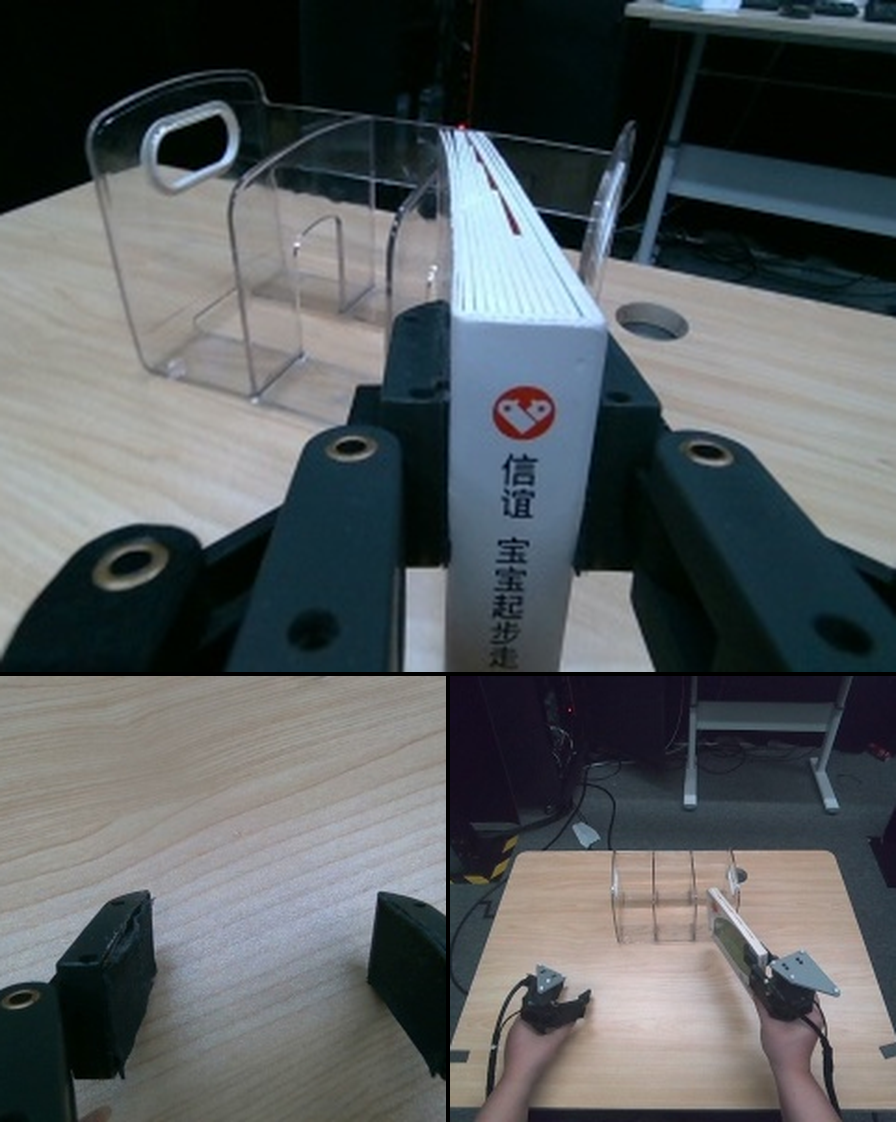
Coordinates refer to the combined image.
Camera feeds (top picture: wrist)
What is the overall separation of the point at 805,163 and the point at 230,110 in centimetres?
171.2

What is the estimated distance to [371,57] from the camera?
1.412 meters

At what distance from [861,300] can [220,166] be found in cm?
196.0

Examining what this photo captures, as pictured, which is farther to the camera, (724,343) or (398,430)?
(724,343)

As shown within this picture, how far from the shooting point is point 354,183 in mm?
386

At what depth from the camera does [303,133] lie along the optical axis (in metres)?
0.390

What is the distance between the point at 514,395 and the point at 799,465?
0.305 meters

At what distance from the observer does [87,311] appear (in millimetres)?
406

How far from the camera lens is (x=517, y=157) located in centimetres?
34.6

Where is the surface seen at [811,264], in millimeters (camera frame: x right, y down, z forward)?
(1172, -231, 1965)

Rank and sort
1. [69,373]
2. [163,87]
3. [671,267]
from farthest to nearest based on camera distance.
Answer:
[671,267]
[69,373]
[163,87]

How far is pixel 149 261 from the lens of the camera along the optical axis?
334 mm

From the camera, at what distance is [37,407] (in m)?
0.327

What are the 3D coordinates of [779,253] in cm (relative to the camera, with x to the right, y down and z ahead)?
(110.1, -27.5, 201.7)

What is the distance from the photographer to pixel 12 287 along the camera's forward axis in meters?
0.427

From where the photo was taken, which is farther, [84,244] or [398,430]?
[84,244]

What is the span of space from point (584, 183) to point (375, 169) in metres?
0.135
